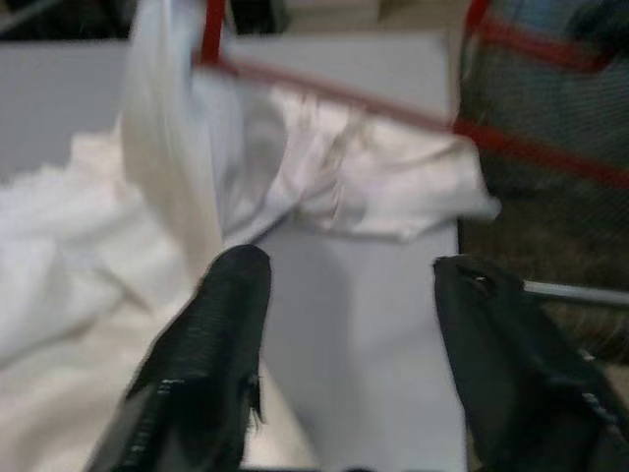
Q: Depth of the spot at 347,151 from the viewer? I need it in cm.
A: About 31.8 cm.
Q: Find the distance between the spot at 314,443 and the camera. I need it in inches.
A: About 7.6 in.
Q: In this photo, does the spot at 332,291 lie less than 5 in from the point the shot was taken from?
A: No.
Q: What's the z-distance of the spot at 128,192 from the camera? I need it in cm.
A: About 24.0 cm.
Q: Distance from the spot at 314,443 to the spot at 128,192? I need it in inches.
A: About 7.1 in.
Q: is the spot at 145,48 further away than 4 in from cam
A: Yes.
